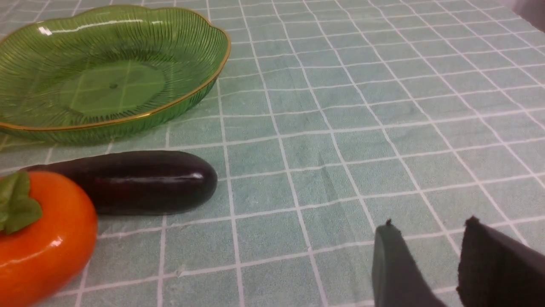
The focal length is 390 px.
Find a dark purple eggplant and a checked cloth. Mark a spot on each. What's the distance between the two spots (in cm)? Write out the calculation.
Dark purple eggplant: at (140, 181), depth ≈ 26.0 cm
Checked cloth: at (323, 128), depth ≈ 36.0 cm
Offset across the image ≈ 14.1 cm
Depth offset = 36.0 − 26.0 = 10.0 cm
Total distance = √(offset across the image² + depth offset²) = √(14.1² + 10.0²) = 17.3 cm
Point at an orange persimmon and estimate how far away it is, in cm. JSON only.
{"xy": [46, 238], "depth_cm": 20.6}
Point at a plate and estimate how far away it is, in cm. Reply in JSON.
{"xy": [127, 128], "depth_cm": 32.2}
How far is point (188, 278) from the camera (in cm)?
24.4
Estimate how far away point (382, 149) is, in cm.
33.7
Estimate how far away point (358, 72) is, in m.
0.436
